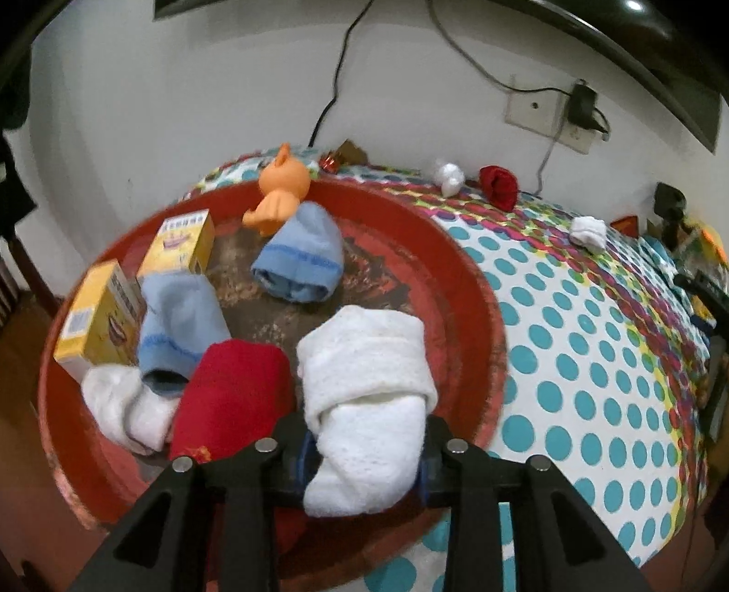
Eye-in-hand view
- How far from the camera would you say the spot at pixel (556, 254) is?
- About 11.1 inches.
- Who's closer to the camera, the spot at pixel (595, 342) or the spot at pixel (393, 106)?
- The spot at pixel (595, 342).
- From the camera's viewpoint, is the spot at pixel (170, 127) closer in than the spot at pixel (583, 399)? (Y/N)
- N.
